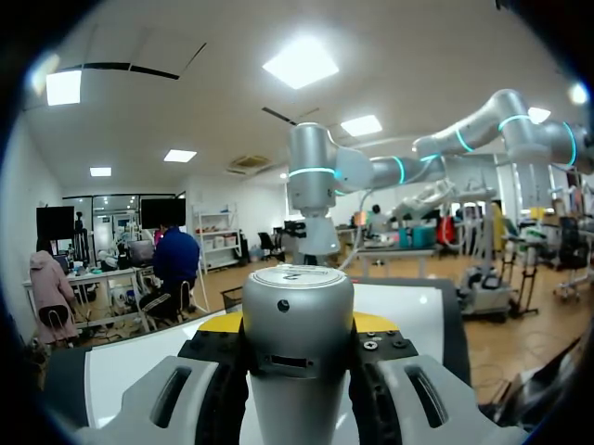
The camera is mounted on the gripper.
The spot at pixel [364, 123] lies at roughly 288.4 cm from the camera.
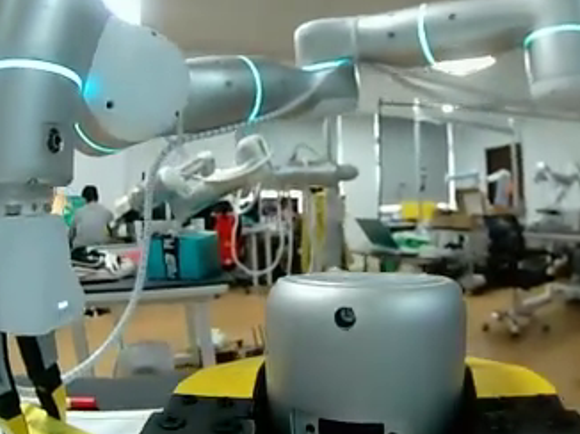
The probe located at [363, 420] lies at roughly 7.0 cm from the camera.
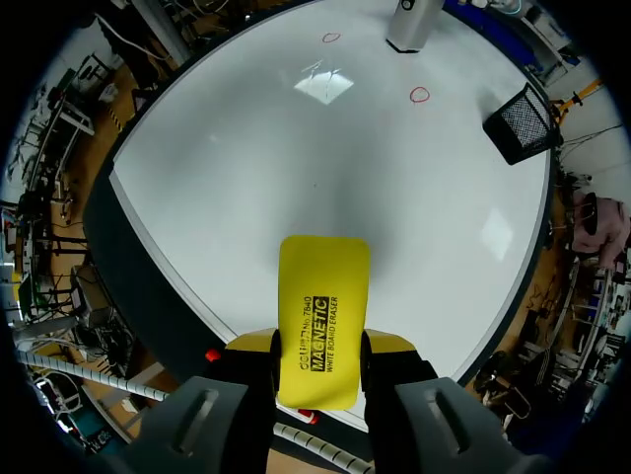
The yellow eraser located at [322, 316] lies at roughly 9.9 cm from the camera.
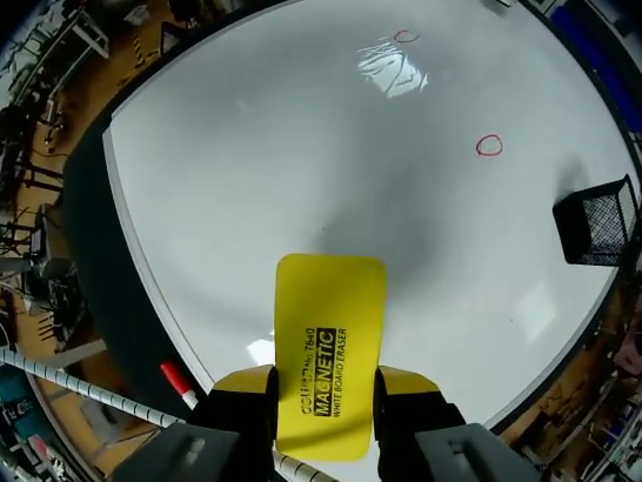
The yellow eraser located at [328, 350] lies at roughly 9.5 cm from the camera.
